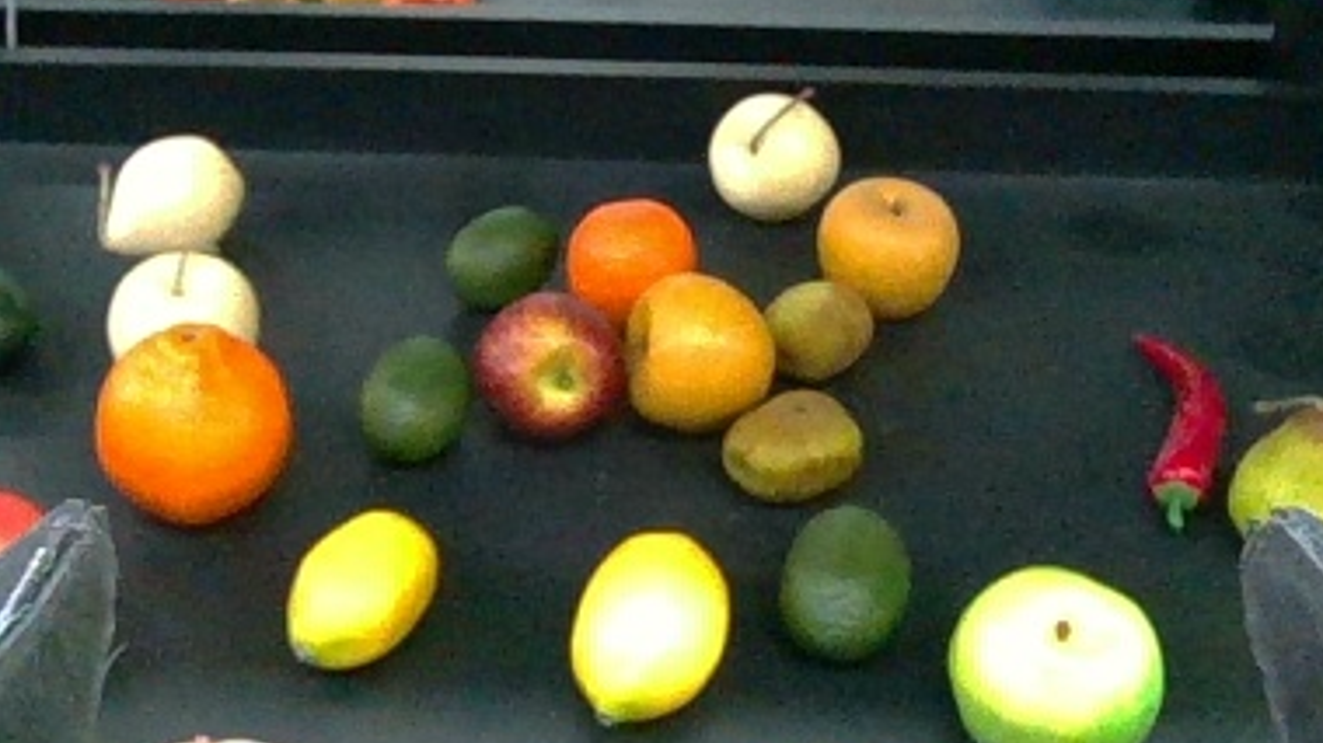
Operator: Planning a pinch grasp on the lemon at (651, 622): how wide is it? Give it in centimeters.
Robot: 7.0 cm.
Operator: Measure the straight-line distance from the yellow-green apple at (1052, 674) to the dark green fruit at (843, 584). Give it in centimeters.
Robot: 9.8 cm.
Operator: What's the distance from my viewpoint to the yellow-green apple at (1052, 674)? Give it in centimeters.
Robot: 55.6 cm.
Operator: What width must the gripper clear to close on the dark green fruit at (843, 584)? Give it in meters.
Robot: 0.057 m.
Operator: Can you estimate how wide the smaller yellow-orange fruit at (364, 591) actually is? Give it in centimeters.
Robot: 8.2 cm.
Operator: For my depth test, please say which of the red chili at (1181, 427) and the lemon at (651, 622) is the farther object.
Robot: The red chili.
